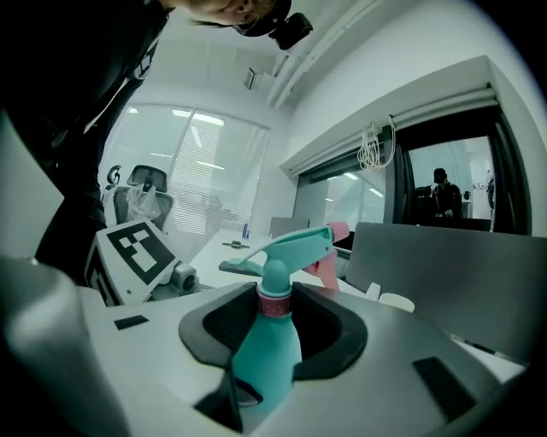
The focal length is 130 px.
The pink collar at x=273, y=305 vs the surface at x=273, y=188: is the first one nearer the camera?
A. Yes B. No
A
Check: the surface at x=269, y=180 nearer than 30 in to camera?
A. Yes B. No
B
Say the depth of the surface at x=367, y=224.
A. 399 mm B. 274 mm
A
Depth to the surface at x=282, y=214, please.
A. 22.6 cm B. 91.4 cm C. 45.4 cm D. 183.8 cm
D
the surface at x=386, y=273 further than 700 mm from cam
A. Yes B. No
B
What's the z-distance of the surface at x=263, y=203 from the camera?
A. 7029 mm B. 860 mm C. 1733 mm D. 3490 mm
C
